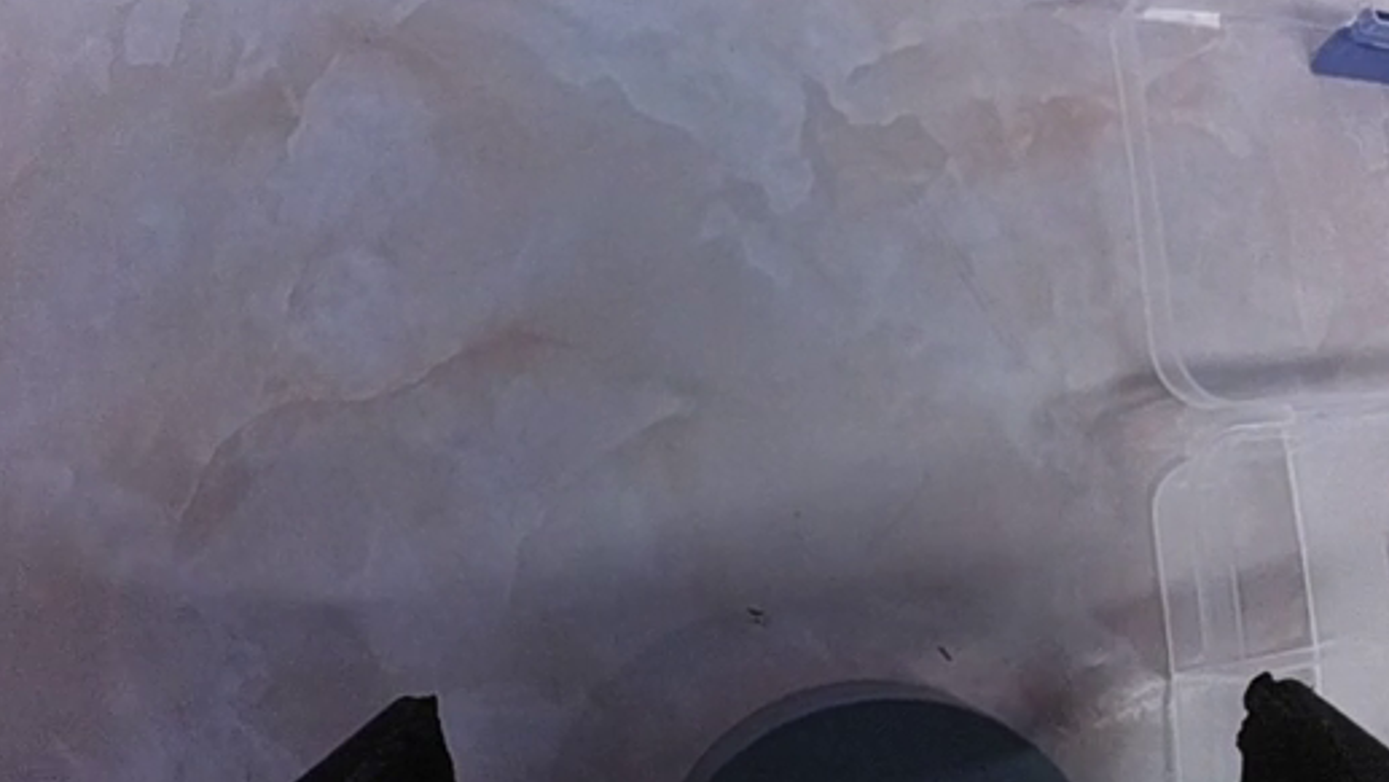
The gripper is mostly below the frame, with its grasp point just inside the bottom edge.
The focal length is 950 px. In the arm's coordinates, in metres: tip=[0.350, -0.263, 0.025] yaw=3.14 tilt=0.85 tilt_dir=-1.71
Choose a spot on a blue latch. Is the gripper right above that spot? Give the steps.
Blue latch: pixel (1379, 47)
Where the gripper would land: (847, 753)
Offset right in the picture ≈ 0.107 m
Offset up in the picture ≈ 0.111 m
Picture right, in the arm's axes = (cos(yaw), sin(yaw)) = (cos(3.14), sin(3.14)) = (-1.000, 0.002)
Picture up, in the arm's axes = (-sin(yaw), cos(yaw)) = (-0.002, -1.000)
Move = offset right × picture right + offset up × picture up = 0.107 × (-1.000, 0.002) + 0.111 × (-0.002, -1.000) = (-0.107, -0.111) m
New position = tip + move = (0.350, -0.263) + (-0.107, -0.111) = (0.243, -0.374) m
Length of the move = √((-0.107)² + (-0.111)²) = 0.154 m
Lined up (within 0.02 m)? 0.154 ≥ 0.02, so no
